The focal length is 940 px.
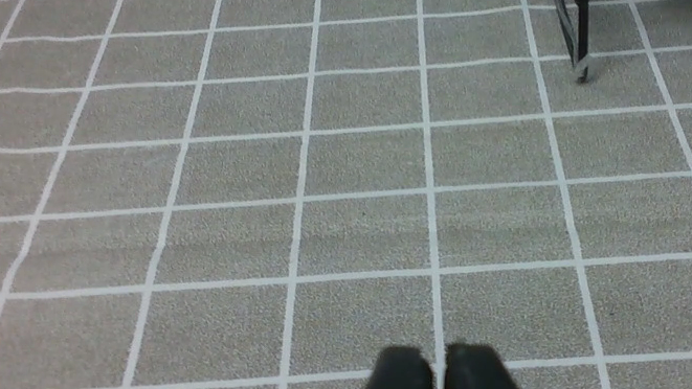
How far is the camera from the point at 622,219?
32.5 cm

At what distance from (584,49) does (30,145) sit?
226 millimetres

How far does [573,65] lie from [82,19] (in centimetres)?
23.1

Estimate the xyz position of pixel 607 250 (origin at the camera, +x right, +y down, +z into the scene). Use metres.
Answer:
(0.089, 0.019, 0.316)

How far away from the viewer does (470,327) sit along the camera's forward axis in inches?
11.78

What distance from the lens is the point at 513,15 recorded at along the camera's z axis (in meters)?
0.424

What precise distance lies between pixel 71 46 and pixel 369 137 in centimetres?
15.7

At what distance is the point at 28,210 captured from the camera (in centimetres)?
36.3

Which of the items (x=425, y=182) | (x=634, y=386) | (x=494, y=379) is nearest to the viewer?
(x=494, y=379)

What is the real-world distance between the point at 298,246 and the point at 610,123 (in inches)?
5.18

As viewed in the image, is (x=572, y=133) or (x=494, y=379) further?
(x=572, y=133)

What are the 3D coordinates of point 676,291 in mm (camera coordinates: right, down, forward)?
(107, 31, 300)

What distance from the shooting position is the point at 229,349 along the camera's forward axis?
0.304m

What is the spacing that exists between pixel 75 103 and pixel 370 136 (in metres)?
0.130

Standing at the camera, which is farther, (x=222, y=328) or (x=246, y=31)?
(x=246, y=31)

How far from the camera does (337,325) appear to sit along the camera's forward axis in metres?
0.306

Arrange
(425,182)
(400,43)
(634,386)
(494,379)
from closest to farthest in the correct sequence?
(494,379) < (634,386) < (425,182) < (400,43)

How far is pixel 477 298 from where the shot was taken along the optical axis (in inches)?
12.10

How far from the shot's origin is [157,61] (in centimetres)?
42.7

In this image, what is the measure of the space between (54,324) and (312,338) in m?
0.086

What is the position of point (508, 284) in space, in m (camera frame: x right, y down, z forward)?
(0.054, 0.030, 0.310)

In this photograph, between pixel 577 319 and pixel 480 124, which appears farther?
pixel 480 124

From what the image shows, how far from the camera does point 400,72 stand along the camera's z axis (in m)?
0.402
